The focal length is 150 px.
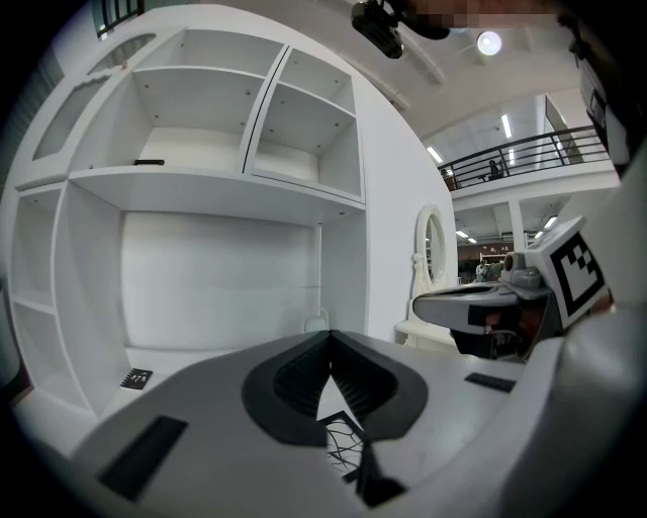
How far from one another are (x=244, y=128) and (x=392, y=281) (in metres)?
0.959

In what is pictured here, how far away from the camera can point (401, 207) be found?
884mm

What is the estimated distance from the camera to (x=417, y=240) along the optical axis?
3.082 feet

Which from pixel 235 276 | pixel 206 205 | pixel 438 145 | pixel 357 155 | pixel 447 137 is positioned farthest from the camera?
pixel 438 145

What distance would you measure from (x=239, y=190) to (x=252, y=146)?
0.289ft

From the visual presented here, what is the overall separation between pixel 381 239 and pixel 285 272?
20.32 inches

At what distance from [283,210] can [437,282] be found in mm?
1241

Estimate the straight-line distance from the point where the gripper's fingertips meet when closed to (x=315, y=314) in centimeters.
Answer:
48.8

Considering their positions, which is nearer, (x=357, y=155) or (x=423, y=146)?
(x=357, y=155)

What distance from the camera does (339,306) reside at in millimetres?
455

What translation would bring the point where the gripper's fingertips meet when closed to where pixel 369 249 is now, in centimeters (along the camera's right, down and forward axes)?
(10.0, -7.6, 25.7)

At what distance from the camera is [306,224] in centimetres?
51.7

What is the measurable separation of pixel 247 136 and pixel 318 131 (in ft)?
1.031

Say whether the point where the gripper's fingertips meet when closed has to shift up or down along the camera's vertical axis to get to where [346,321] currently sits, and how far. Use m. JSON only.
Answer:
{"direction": "down", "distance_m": 0.129}

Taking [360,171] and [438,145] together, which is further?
[438,145]

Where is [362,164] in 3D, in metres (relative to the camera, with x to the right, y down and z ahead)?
(0.098, -0.255, 0.367)

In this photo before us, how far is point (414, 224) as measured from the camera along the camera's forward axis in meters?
0.969

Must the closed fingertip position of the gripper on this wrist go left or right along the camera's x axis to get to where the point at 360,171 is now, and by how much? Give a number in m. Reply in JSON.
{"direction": "right", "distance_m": 0.082}

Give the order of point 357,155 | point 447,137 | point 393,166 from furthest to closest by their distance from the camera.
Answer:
point 447,137 > point 393,166 > point 357,155

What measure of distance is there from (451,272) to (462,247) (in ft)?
19.349

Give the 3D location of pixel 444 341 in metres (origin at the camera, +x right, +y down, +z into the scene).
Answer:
(0.573, 0.402, 0.573)

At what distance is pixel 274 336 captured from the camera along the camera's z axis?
48.3 centimetres

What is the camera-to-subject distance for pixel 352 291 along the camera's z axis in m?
0.405

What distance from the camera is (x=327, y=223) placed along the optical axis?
500mm

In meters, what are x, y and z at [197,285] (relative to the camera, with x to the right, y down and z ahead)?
(-0.383, 0.081, 0.372)

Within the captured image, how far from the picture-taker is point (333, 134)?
0.439 m
